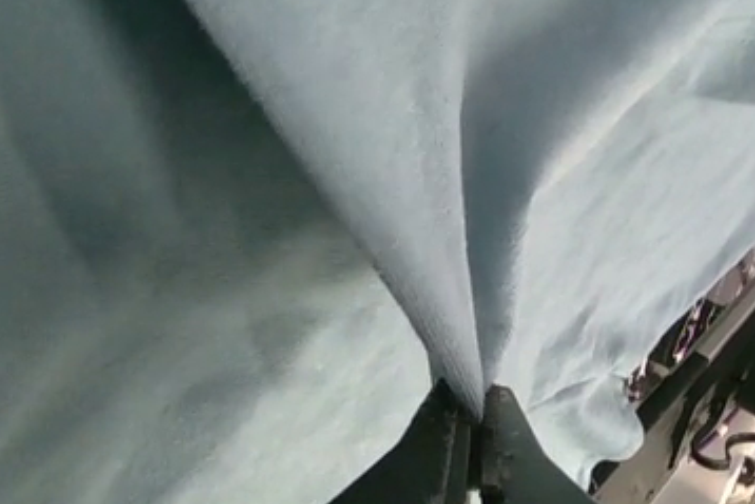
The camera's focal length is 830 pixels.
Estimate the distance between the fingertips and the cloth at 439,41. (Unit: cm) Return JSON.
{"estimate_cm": 6.5}
